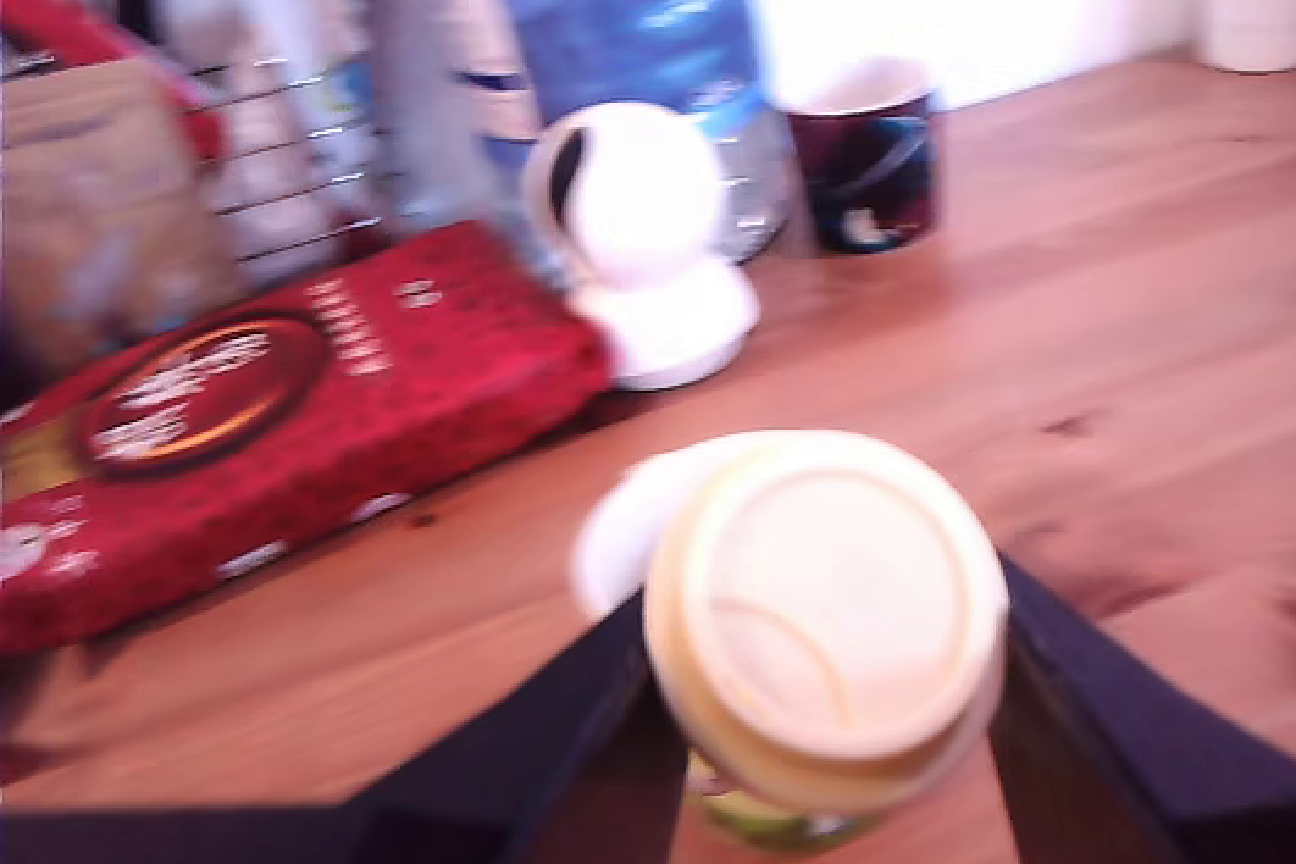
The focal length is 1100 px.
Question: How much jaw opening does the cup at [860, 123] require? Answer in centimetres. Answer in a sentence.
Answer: In reality, the cup at [860, 123] is 6.8 cm wide.

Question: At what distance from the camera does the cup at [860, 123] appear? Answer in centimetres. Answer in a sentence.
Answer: The estimated depth of the cup at [860, 123] from the camera is 52.4 cm.

